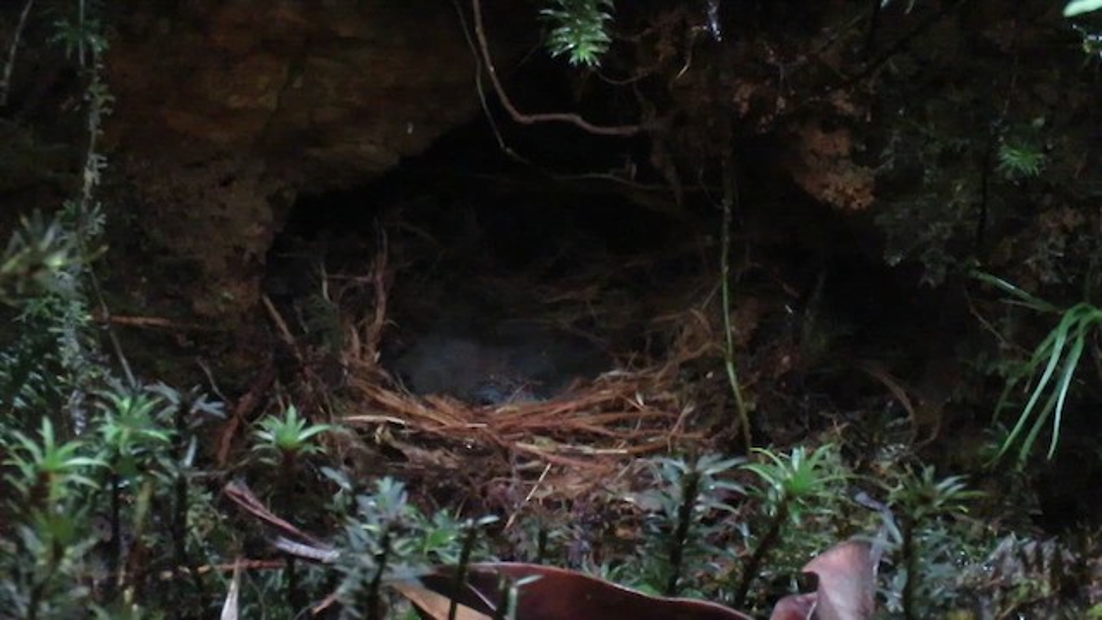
estimated width of the stem at (727, 297): 0.3 centimetres
est. length of the stem at (727, 297): 12.4 centimetres
true distance the green sprout at (290, 434) to the stem at (727, 297): 25.1 centimetres
